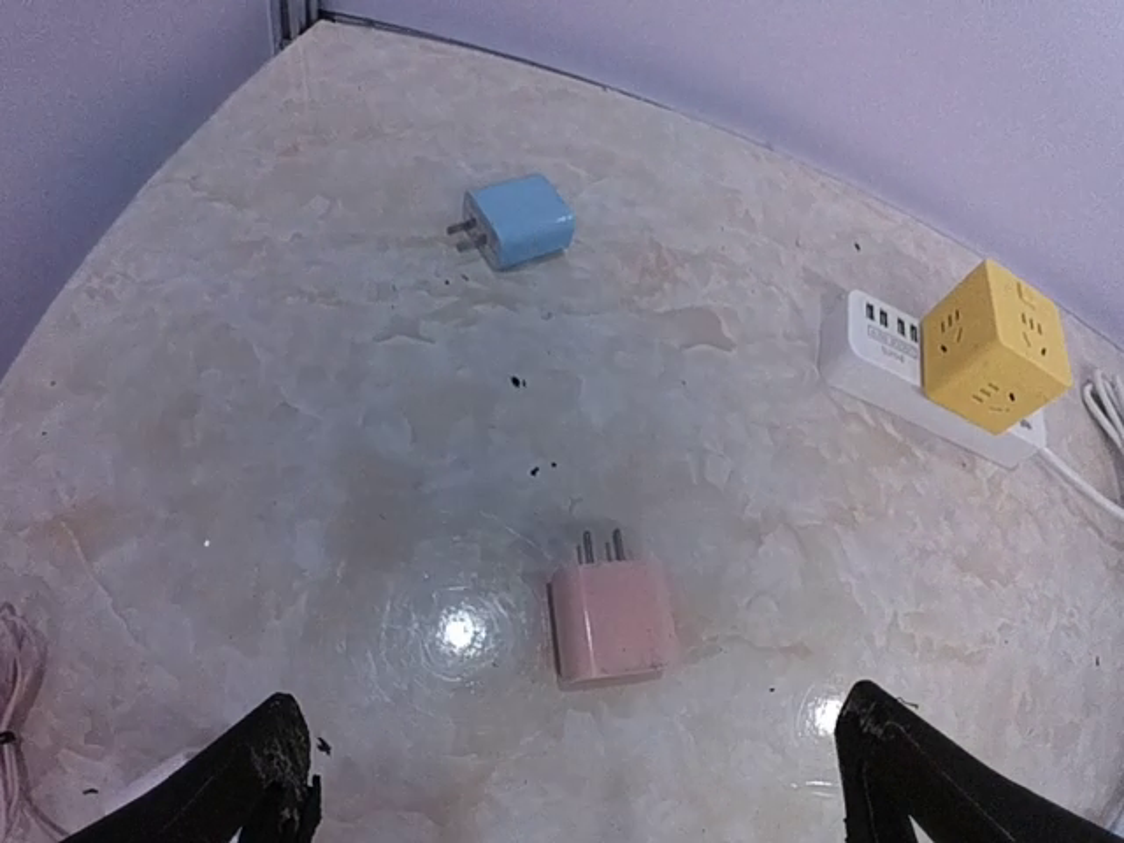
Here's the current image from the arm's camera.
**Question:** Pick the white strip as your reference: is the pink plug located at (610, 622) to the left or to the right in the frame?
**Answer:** Left.

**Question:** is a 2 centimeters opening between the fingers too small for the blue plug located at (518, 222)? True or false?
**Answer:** True.

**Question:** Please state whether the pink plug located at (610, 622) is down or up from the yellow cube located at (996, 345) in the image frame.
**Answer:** Down.

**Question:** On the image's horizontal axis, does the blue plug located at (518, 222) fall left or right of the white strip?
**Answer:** Left.

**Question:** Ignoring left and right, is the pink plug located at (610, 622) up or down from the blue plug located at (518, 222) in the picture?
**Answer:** Down.

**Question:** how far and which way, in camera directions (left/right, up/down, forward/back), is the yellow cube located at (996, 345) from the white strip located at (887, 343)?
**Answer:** Right 2.6 centimeters; down 0.7 centimeters; back 6.2 centimeters.

